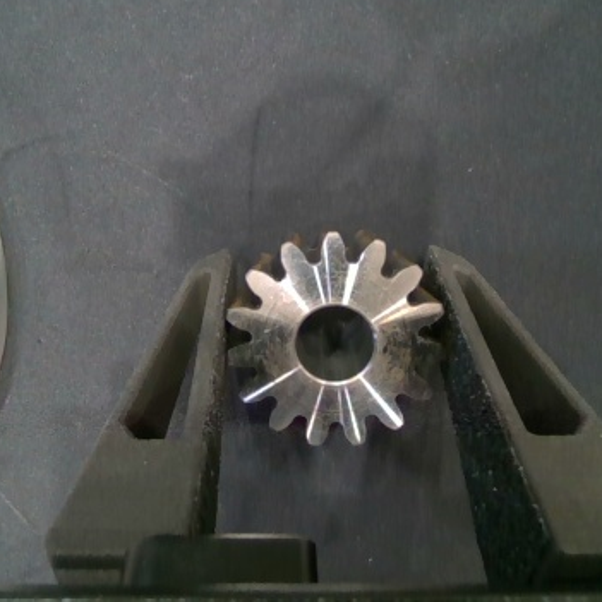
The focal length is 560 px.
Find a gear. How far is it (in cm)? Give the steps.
Pixel: (323, 378)
Opposite edges: (315, 444), (345, 247)
Span in the image = √((345 - 315)² + (444 - 247)²) = 199 px
Actual span ≈ 4.0 cm
Depth = focal length × actual span / span in the image = 560 × 4.0 / 199 = 11.3 cm
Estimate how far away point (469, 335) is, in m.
0.093
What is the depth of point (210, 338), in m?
0.092
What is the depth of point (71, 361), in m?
0.137
